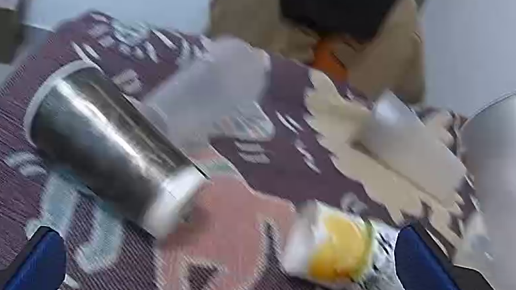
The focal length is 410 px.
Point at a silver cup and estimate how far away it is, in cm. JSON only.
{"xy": [111, 153], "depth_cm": 28.9}
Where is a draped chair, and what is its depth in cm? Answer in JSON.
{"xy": [335, 7], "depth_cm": 99.8}
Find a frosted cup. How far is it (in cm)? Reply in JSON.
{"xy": [216, 91], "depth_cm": 44.7}
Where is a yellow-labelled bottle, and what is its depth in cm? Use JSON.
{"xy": [345, 249], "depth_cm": 28.9}
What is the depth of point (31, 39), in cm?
178.6
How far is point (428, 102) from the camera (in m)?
1.617
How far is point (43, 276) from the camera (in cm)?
9.3
